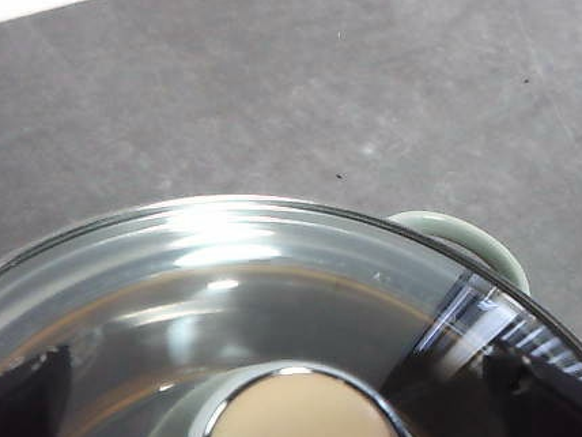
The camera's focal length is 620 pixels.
**distance from camera to pixel (322, 138)? [millimeters] Tell me briefly.**
The depth of pixel (322, 138) is 469 millimetres.

**Checking: how far is pixel (460, 70) from pixel (27, 282)? [millimeters] Tell me briefly.**
In the real scene, pixel (460, 70) and pixel (27, 282) are separated by 449 millimetres, point to point.

**Work out how far pixel (27, 282) is from the camera's viewpoint. [millimeters] Tell me briefly.**
The camera is separated from pixel (27, 282) by 198 millimetres.

